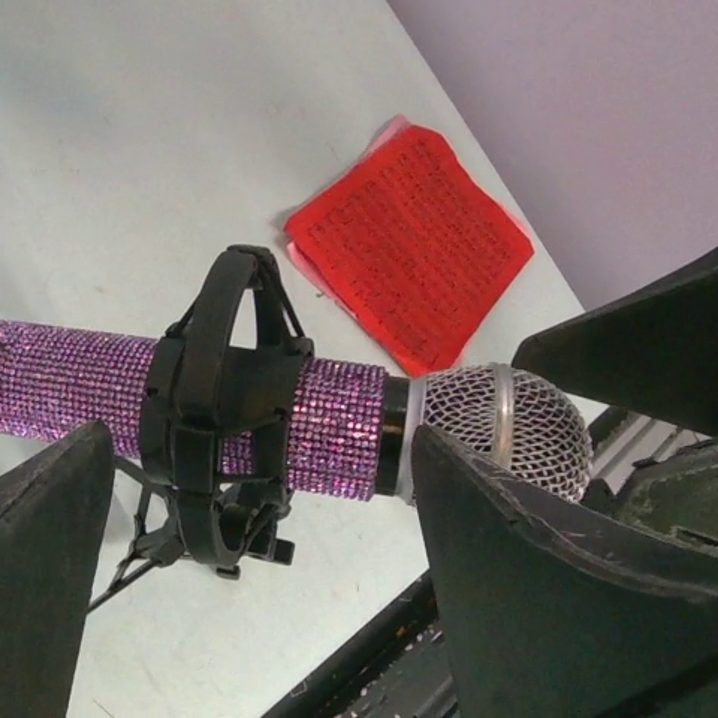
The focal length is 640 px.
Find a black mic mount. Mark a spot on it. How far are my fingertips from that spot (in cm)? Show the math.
Where the fingertips would meet: pixel (257, 438), depth ≈ 14.9 cm
Black mic mount: pixel (219, 385), depth ≈ 15.7 cm
Forward = object depth - fingertip depth = 15.7 - 14.9 = 0.8 cm
Right of the fingertips ≈ -0.9 cm
Down from the fingertips ≈ -1.2 cm
Distance = √(forward² + right² + down²) = √(0.8² + (-0.9)² + (-1.2)²) = 1.7 cm
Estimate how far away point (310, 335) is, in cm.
56.8
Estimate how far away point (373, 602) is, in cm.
49.9
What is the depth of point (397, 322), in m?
0.62
